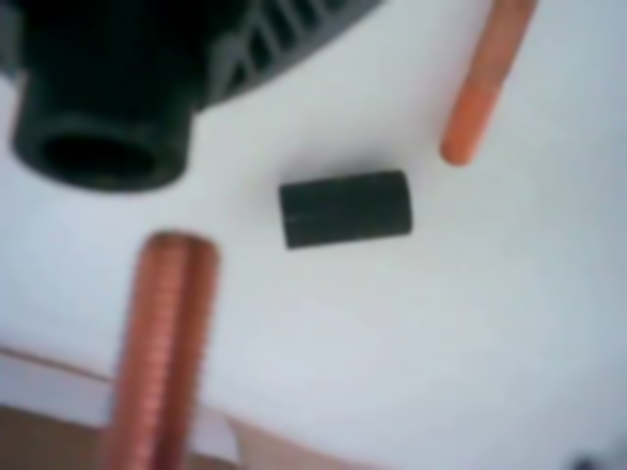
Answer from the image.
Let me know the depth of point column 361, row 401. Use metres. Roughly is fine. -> ~0.19 metres
